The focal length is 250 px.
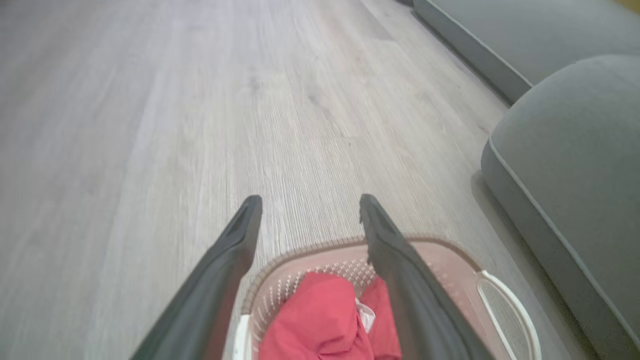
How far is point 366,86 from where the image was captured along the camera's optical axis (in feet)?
2.738

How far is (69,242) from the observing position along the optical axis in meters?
0.380

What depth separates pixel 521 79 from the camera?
848 mm

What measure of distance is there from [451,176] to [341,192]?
316 mm

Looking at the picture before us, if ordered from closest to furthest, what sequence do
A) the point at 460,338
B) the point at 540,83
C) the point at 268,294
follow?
the point at 460,338
the point at 268,294
the point at 540,83

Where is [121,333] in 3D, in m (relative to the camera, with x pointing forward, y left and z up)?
(0.324, 0.270, -0.222)

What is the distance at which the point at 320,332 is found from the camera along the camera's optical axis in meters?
0.293

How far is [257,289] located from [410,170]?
493 mm

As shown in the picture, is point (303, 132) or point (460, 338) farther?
point (303, 132)

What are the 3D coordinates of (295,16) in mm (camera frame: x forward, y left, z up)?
(1109, 101, 719)

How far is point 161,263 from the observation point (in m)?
0.388

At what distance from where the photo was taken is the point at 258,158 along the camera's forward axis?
1.819 ft

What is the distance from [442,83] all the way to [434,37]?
1.590 ft

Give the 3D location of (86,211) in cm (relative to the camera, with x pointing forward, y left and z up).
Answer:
(41.4, 40.4, -6.8)

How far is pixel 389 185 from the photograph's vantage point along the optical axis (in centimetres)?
57.6

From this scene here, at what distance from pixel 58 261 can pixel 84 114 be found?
354 mm

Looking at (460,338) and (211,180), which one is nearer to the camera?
(460,338)

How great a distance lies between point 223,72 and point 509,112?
750mm

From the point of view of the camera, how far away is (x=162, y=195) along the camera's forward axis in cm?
46.0

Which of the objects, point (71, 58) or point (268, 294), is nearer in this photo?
point (268, 294)

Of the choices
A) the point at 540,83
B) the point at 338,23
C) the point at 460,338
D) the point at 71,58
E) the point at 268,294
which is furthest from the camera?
the point at 338,23

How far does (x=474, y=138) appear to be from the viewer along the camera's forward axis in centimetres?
75.8

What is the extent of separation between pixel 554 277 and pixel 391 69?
0.806 metres
